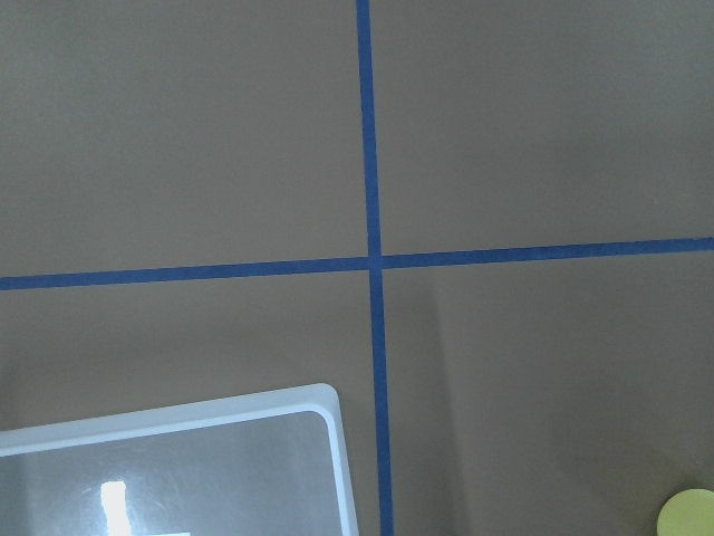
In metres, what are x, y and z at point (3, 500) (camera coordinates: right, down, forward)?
(-0.276, 0.180, 0.402)

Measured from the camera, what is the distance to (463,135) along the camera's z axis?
1.273ft

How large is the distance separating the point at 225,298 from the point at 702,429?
36.5 centimetres

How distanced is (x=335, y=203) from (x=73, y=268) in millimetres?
210

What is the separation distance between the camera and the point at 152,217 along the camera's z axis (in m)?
0.400

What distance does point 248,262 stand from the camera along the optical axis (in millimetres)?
396

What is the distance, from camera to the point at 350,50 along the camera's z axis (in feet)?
1.289

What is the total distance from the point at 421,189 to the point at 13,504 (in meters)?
0.399

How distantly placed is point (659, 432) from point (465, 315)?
0.541 feet

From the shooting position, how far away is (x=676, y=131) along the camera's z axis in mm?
380

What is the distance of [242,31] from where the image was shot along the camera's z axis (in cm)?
39.7

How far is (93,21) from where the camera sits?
40.3 centimetres

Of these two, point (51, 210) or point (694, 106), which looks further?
point (51, 210)

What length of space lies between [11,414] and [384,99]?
37.9 cm

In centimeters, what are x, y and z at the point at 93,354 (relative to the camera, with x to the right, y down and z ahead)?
(-20.5, 6.5, 40.2)

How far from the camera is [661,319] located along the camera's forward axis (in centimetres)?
37.9

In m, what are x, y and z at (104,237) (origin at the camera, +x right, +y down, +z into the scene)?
(-0.196, -0.026, 0.402)

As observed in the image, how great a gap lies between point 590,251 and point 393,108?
18.1 cm

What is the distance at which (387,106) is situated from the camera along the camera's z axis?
1.283 ft
